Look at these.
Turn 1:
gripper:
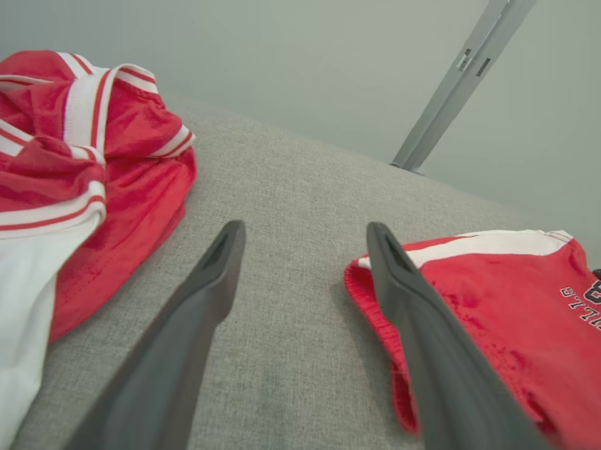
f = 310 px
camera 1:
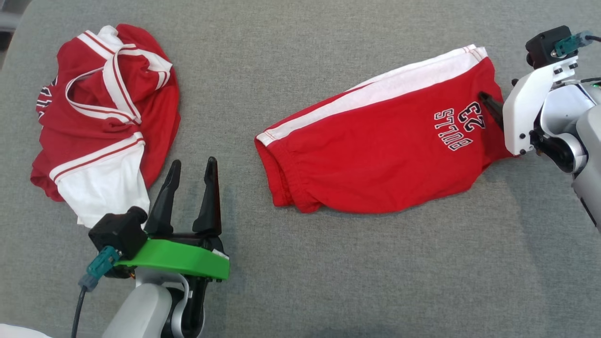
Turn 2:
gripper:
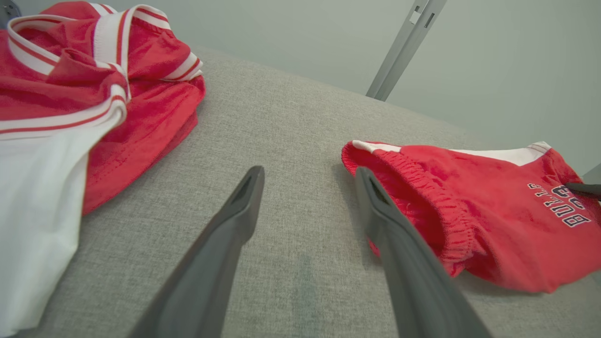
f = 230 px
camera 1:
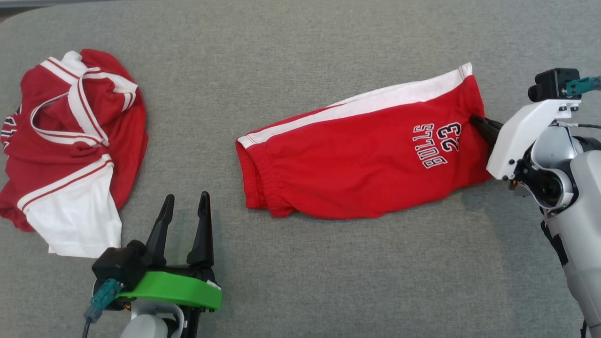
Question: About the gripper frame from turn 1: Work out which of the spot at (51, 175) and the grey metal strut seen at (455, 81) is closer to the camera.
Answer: the spot at (51, 175)

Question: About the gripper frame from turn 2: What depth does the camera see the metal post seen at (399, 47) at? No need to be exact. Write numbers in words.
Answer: twenty-four inches

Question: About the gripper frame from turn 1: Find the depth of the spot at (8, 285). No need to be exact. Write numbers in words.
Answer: five inches

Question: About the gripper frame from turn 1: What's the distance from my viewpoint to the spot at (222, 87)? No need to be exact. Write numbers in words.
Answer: twenty-five inches

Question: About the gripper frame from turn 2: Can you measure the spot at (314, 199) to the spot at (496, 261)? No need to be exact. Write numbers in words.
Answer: five inches

